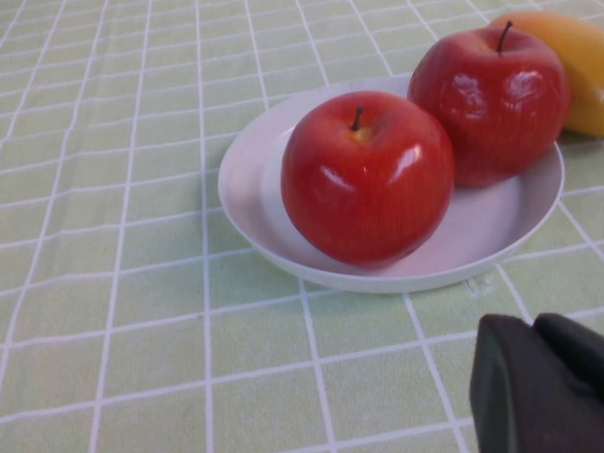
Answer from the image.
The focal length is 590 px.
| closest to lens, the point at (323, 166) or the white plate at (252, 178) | The point at (323, 166) |
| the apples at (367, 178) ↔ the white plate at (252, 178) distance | 12.6 cm |
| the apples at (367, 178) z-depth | 24.4 cm |
